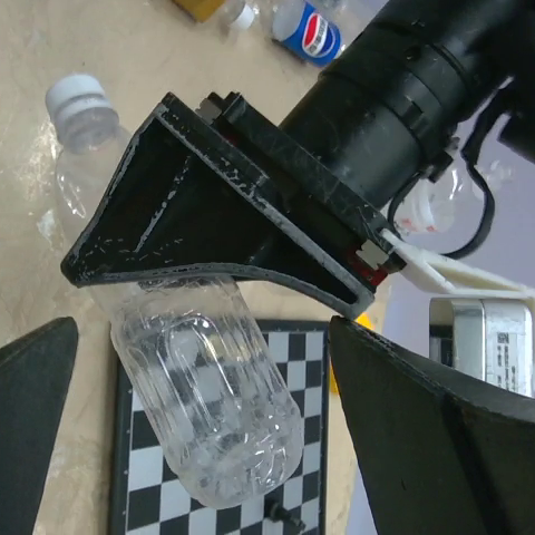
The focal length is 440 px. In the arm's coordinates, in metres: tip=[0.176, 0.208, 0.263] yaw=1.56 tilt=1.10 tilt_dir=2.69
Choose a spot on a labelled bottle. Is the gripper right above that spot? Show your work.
Labelled bottle: at (221, 407)
Going straight down, the gripper lands at: (121, 321)
Offset right in the picture ~ 0.029 m
Offset up in the picture ~ -0.037 m
Picture right, in the arm's axes = (cos(yaw), sin(yaw)) = (cos(1.56), sin(1.56)) = (0.011, 1.000)
Picture up, in the arm's axes = (-sin(yaw), cos(yaw)) = (-1.000, 0.011)
Move = offset right * picture right + offset up * picture up = 0.029 * (0.011, 1.000) + (-0.037) * (-1.000, 0.011) = (0.037, 0.029) m
Goal = tip + move = (0.176, 0.208) + (0.037, 0.029) = (0.213, 0.237) m
Distance to move = sqrt(0.037**2 + 0.029**2) = 0.047 m
Lined up (within 0.02 m)? 0.047 >= 0.02, so no
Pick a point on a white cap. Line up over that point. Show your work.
White cap: at (65, 103)
Going straight down, the gripper lands at: (121, 321)
Offset right in the picture ~ -0.018 m
Offset up in the picture ~ 0.102 m
Picture right, in the arm's axes = (cos(yaw), sin(yaw)) = (cos(1.56), sin(1.56)) = (0.011, 1.000)
Picture up, in the arm's axes = (-sin(yaw), cos(yaw)) = (-1.000, 0.011)
Move = offset right * picture right + offset up * picture up = -0.018 * (0.011, 1.000) + 0.102 * (-1.000, 0.011) = (-0.102, -0.017) m
Goal = tip + move = (0.176, 0.208) + (-0.102, -0.017) = (0.074, 0.191) m
Distance to move = sqrt((-0.102)**2 + (-0.017)**2) = 0.103 m
Lined up before the move (within 0.02 m)? 0.103 >= 0.02, so no
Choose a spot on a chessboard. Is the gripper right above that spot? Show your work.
Chessboard: at (151, 504)
Going straight down, the gripper lands at: (121, 321)
Offset right in the picture ~ 0.133 m
Offset up in the picture ~ -0.181 m
Picture right, in the arm's axes = (cos(yaw), sin(yaw)) = (cos(1.56), sin(1.56)) = (0.011, 1.000)
Picture up, in the arm's axes = (-sin(yaw), cos(yaw)) = (-1.000, 0.011)
Move = offset right * picture right + offset up * picture up = 0.133 * (0.011, 1.000) + (-0.181) * (-1.000, 0.011) = (0.182, 0.131) m
Goal = tip + move = (0.176, 0.208) + (0.182, 0.131) = (0.358, 0.339) m
Distance to move = sqrt(0.182**2 + 0.131**2) = 0.224 m
Lined up (within 0.02 m)? 0.224 >= 0.02, so no
